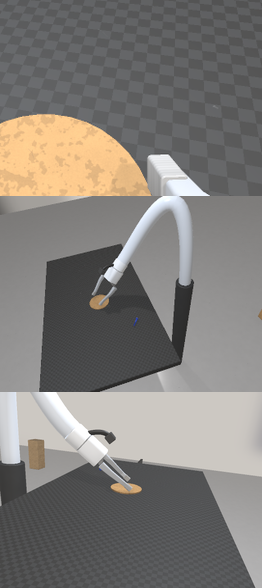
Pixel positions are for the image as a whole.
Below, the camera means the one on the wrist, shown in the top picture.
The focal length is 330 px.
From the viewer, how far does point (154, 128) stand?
175mm

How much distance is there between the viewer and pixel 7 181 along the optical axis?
14.3cm

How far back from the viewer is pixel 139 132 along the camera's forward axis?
0.172 meters

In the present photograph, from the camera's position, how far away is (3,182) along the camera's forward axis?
14.3cm

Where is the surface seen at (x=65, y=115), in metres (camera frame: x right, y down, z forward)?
(-0.035, 0.010, 0.173)

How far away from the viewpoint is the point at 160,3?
0.241m

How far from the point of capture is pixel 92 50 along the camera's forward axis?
205 millimetres

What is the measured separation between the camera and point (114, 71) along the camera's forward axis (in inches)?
7.71

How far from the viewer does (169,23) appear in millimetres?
228

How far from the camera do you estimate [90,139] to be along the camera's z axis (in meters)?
0.162
